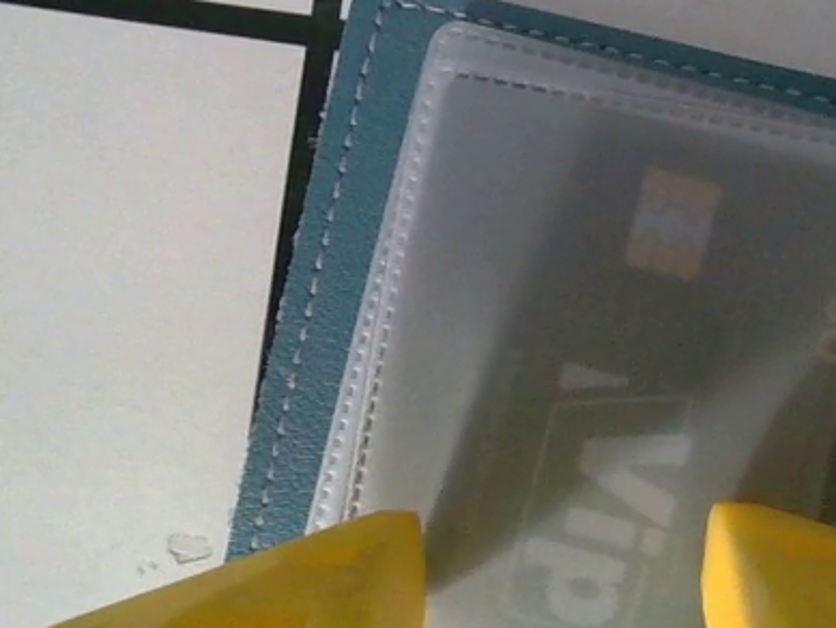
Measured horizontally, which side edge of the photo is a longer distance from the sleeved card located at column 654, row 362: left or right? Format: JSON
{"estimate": "left"}

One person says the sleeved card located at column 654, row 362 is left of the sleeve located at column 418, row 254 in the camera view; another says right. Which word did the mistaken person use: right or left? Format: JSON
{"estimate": "left"}

